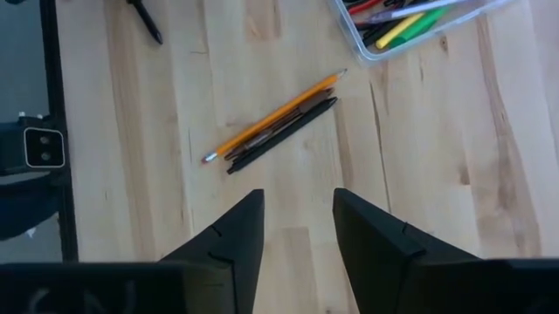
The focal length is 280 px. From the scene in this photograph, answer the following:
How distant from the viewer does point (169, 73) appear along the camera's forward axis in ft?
1.10

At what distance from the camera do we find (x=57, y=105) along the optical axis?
1.139ft

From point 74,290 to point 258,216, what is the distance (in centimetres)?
5.3

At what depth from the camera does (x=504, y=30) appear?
301mm

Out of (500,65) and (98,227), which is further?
(98,227)

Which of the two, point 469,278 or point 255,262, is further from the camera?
point 255,262

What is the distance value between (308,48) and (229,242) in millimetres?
296

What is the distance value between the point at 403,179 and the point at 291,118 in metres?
0.14

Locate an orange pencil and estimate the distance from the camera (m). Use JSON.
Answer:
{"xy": [272, 117], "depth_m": 0.317}

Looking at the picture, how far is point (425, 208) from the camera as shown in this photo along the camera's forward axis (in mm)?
302

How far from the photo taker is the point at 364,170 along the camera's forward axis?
1.016 ft

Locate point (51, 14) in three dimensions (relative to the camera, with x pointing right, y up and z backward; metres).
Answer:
(-0.283, 0.179, -0.353)

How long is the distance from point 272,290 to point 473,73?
322mm

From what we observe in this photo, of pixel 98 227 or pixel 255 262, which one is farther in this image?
pixel 98 227

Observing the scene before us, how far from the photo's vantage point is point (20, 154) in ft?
0.95

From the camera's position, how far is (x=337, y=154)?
0.31m

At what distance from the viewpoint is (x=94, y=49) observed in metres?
0.34

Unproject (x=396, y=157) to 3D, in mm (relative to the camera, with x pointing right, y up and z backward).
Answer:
(129, -1, -307)
